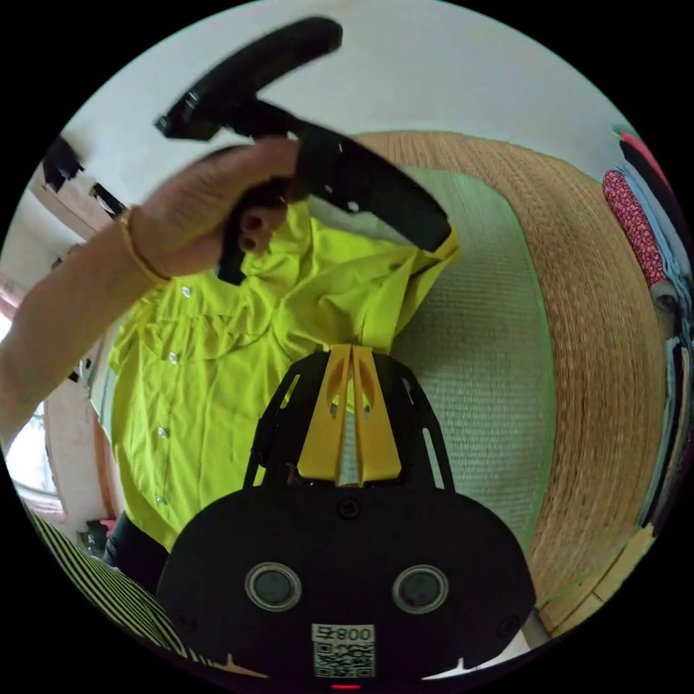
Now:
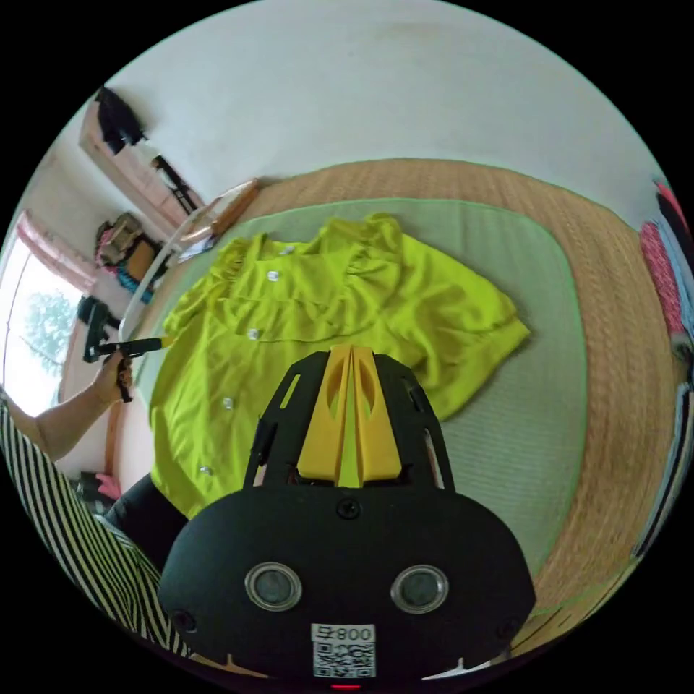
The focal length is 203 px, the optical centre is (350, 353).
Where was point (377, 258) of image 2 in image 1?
[278, 252]
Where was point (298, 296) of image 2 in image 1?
[206, 311]
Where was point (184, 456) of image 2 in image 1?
[145, 488]
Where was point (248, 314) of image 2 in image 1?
[169, 337]
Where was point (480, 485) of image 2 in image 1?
hidden
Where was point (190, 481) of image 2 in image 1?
[155, 511]
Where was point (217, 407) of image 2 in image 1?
[157, 437]
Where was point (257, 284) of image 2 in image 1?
[176, 303]
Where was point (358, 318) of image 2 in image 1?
[256, 324]
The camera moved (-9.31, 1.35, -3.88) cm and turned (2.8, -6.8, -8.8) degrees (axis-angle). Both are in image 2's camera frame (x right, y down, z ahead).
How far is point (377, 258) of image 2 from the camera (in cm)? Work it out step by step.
Same point in image 1: (278, 252)
Lens distortion: too large to triangulate
Depth ~ 31.1 cm
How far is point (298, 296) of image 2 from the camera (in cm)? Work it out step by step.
Same point in image 1: (206, 311)
Lens distortion: too large to triangulate
Depth ~ 34.8 cm
